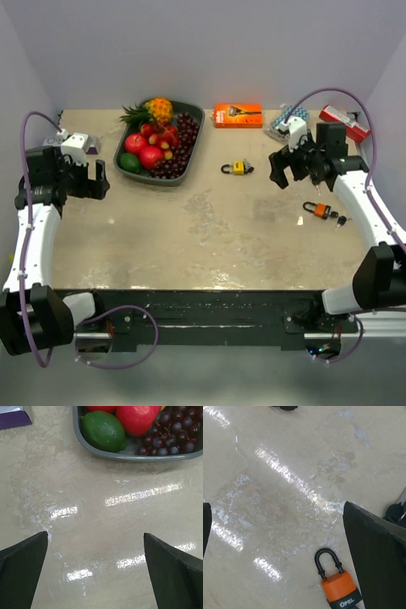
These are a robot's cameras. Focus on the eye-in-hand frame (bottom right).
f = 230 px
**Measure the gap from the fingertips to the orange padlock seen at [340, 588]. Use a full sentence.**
The distance separating the orange padlock seen at [340, 588] from the fingertips is 22.4 cm.

